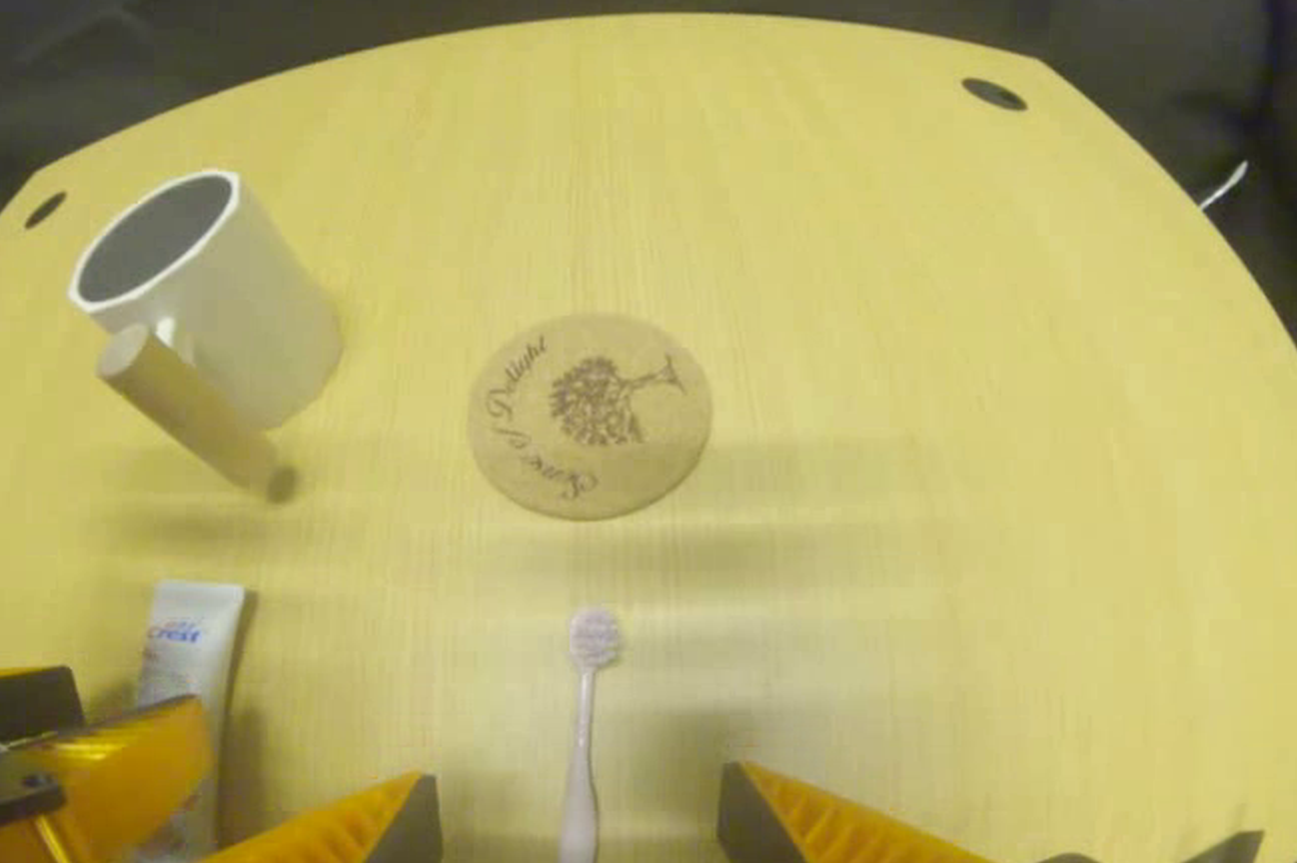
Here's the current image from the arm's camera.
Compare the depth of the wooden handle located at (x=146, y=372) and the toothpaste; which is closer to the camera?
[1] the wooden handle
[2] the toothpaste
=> 1
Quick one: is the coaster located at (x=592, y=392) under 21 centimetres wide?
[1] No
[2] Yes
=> 2
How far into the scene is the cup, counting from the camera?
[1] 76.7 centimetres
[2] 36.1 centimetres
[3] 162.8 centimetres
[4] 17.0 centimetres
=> 4
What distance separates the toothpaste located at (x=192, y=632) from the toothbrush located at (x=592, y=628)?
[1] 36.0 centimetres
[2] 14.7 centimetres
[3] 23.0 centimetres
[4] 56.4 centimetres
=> 2
